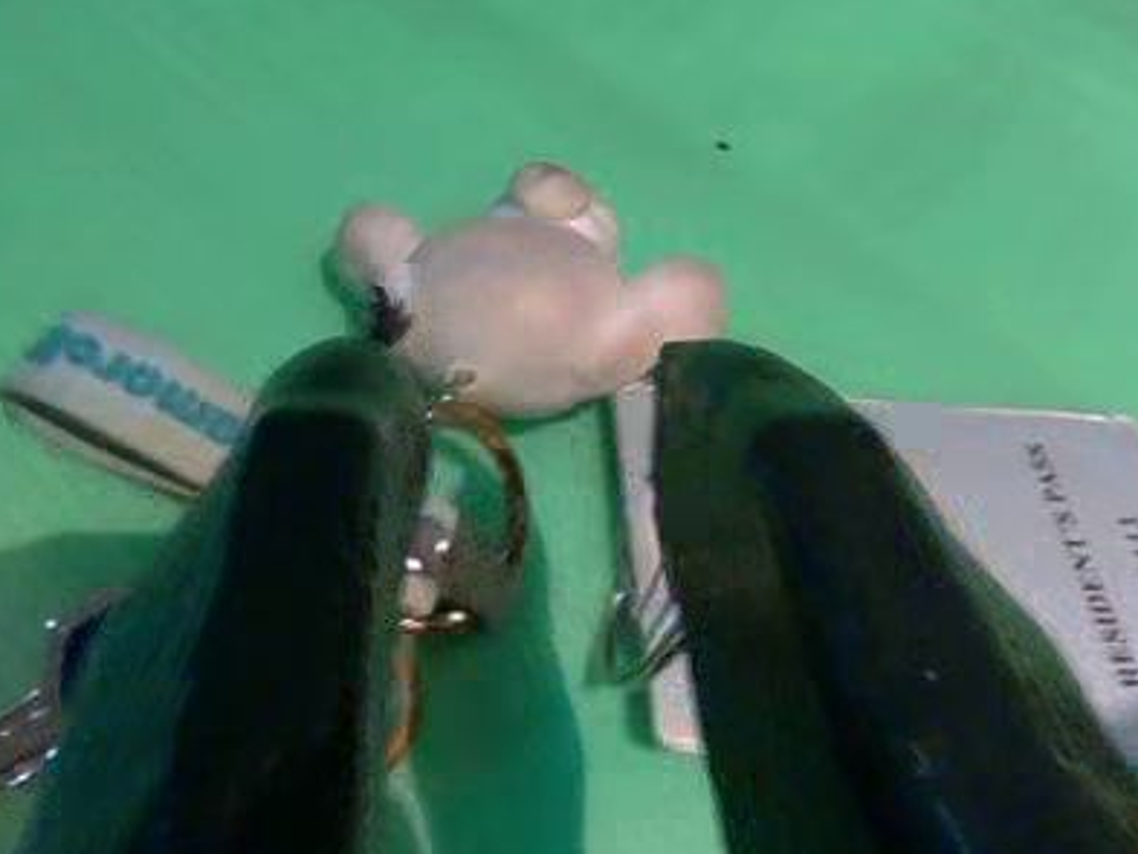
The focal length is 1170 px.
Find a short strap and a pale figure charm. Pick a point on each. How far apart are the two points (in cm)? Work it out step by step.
Short strap: at (120, 392), depth ≈ 15.0 cm
Pale figure charm: at (522, 293), depth ≈ 14.5 cm
Difference in the image plane ≈ 5.3 cm
Depth difference = 15.0 − 14.5 = 0.5 cm
Distance = √(difference in the image plane² + depth difference²) = √(5.3² + 0.5²) = 5.3 cm
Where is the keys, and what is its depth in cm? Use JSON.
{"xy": [30, 742], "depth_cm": 12.7}
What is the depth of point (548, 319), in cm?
14.5
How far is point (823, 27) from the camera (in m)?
0.216
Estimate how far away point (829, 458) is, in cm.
7.7
